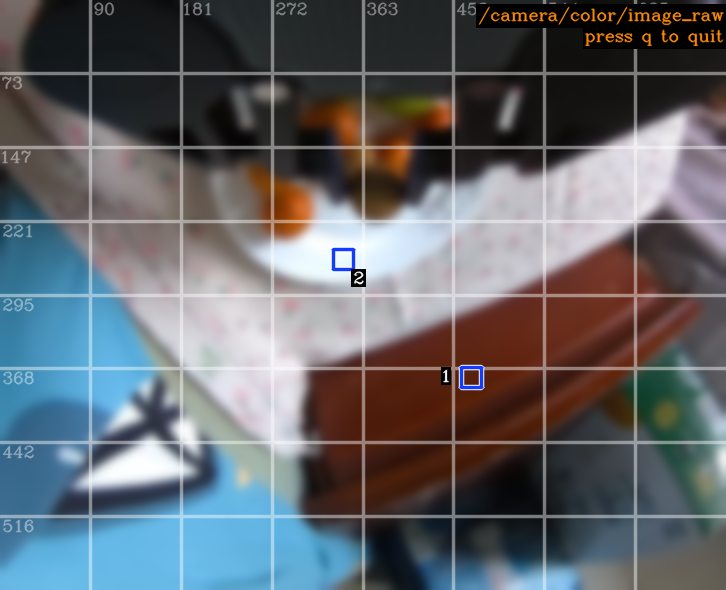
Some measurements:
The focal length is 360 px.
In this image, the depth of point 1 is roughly three hundred thirty-eight millimetres.
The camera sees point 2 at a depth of two hundred eighty millimetres.
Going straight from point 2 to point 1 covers one hundred seventy-one millimetres.
